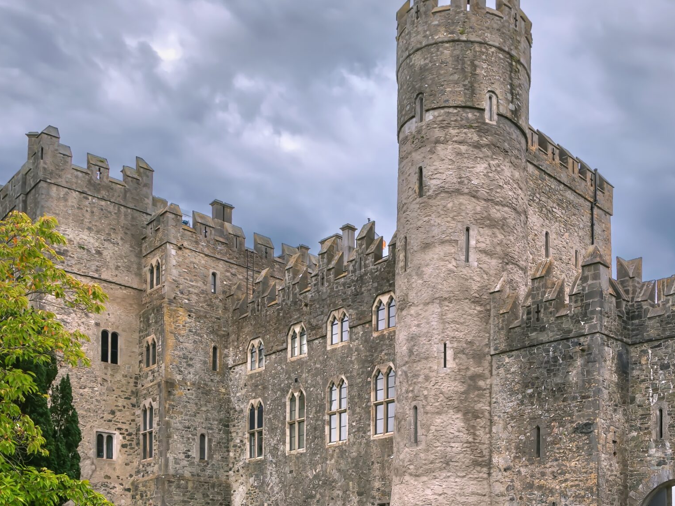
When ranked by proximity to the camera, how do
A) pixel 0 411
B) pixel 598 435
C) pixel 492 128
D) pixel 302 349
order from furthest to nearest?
pixel 302 349 > pixel 492 128 > pixel 598 435 > pixel 0 411

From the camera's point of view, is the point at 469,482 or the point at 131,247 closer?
the point at 469,482

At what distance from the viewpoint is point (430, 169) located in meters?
30.5

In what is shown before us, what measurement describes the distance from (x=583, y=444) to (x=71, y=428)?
14978mm

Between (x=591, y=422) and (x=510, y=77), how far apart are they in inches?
480

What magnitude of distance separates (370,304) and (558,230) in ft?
24.2

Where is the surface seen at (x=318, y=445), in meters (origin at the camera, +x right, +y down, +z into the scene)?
(-0.67, 7.03, 35.33)

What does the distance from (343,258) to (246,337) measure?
6760 millimetres

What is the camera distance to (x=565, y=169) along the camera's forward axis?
3558 centimetres

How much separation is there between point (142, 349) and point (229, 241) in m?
6.13

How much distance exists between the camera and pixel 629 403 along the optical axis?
26.6 m

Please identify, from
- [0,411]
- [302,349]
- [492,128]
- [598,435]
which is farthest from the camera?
[302,349]

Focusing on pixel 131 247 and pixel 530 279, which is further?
pixel 131 247

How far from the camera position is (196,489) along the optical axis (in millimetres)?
38954

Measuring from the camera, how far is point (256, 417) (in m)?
39.4

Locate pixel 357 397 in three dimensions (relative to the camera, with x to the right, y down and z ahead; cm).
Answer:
(72, 513, 3404)

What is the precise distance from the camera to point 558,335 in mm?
27359

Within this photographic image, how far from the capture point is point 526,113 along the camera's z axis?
32640 millimetres

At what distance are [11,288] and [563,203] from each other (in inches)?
856

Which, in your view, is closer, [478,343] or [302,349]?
[478,343]

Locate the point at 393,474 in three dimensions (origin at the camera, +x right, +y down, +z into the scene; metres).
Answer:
(1.74, 6.85, 29.56)

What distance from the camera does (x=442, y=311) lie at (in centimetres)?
2937

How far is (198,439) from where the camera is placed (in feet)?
131
